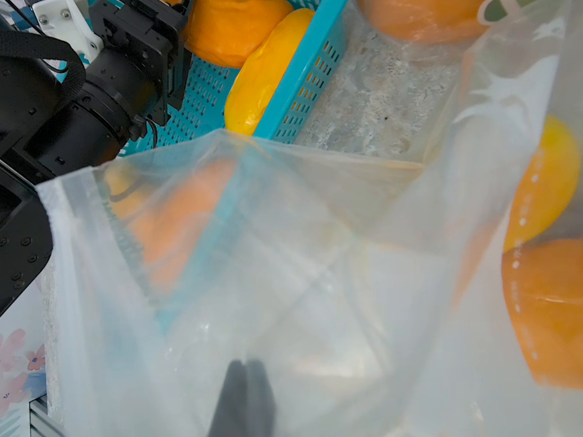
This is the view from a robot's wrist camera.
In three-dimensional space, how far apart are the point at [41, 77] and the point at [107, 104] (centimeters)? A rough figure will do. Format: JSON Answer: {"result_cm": 5}
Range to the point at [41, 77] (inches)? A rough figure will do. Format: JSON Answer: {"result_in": 7}
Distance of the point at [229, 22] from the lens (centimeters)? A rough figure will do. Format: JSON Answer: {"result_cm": 27}
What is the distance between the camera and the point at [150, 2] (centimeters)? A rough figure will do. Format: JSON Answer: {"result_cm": 22}
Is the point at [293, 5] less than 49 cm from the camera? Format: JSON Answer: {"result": true}
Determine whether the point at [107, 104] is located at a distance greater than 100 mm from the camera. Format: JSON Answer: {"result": true}
